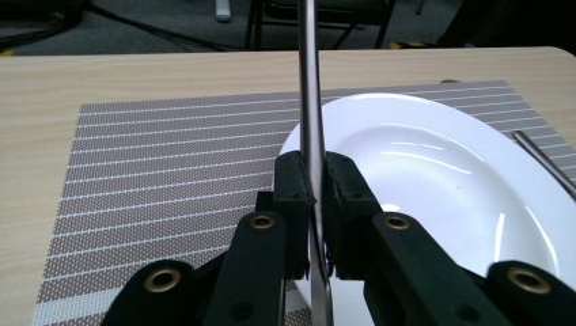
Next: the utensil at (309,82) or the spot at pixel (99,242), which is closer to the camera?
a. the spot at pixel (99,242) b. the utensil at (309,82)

b

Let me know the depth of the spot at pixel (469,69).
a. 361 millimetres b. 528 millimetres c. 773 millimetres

a

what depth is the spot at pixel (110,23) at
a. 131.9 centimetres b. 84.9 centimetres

a

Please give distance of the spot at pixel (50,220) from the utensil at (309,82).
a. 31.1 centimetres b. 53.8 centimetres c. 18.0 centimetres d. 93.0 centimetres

c

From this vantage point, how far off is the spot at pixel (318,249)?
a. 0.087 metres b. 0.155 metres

a

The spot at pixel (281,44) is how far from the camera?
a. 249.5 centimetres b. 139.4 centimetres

b

